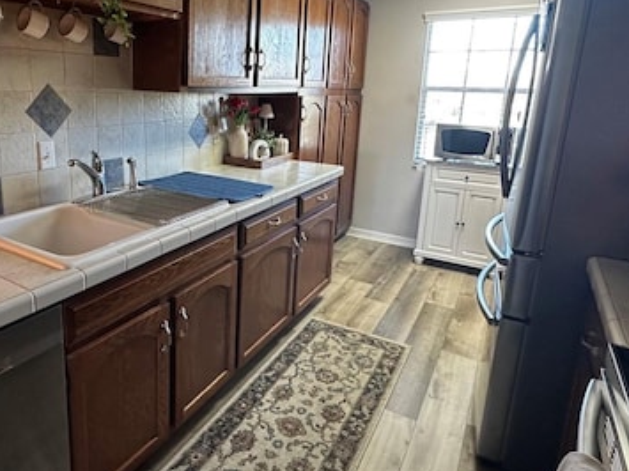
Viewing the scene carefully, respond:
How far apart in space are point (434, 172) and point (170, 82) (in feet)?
8.08

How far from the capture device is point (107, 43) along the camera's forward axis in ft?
5.49

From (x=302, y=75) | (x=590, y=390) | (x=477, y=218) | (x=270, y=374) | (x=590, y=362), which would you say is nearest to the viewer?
(x=590, y=390)

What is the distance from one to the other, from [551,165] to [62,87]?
1761 mm

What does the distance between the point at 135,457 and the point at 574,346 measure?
152cm

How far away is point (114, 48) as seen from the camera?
5.63 feet

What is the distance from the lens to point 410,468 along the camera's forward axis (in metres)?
1.92

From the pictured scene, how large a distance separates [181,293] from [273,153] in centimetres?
157

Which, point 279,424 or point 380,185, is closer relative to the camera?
point 279,424

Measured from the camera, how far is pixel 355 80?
378cm

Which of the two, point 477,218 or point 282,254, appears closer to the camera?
point 282,254

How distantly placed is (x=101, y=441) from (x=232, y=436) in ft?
2.14

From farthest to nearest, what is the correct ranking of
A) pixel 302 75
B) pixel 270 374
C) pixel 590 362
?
pixel 302 75 > pixel 270 374 > pixel 590 362

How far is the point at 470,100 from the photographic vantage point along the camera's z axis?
12.7 ft

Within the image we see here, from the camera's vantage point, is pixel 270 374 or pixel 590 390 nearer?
pixel 590 390

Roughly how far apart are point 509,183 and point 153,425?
1.68 meters

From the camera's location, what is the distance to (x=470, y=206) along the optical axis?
3.70 meters

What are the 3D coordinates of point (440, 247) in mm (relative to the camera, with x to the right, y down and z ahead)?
(930, 56, 3877)

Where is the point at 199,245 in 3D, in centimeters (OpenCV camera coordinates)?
(-43, 3, 158)

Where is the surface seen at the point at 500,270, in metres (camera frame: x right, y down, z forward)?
(0.71, 0.12, 2.03)

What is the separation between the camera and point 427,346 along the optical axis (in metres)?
2.76

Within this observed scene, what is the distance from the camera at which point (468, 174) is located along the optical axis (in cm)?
362

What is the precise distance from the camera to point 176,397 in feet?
5.45
